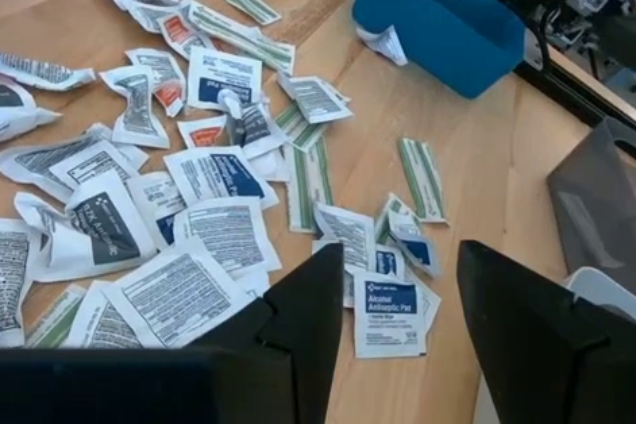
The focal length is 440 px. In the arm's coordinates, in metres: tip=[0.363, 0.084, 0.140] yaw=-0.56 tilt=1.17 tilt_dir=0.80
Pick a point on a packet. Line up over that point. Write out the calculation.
Packet: at (393, 309)
Spot straight below the gripper: (246, 415)
Error right in the picture ≈ 0.077 m
Error up in the picture ≈ 0.067 m
Picture right, in the arm's axes = (cos(yaw), sin(yaw)) = (cos(-0.56), sin(-0.56)) = (0.847, -0.531)
Picture up, in the arm's axes = (-sin(yaw), cos(yaw)) = (0.531, 0.847)
Move = error right · picture right + error up · picture up = 0.077 · (0.847, -0.531) + 0.067 · (0.531, 0.847) = (0.101, 0.016) m
Goal = tip + move = (0.363, 0.084) + (0.101, 0.016) = (0.464, 0.100) m
Distance to move = √(0.101² + 0.016²) = 0.102 m
Already lined up (within 0.02 m)? 0.102 ≥ 0.02, so no
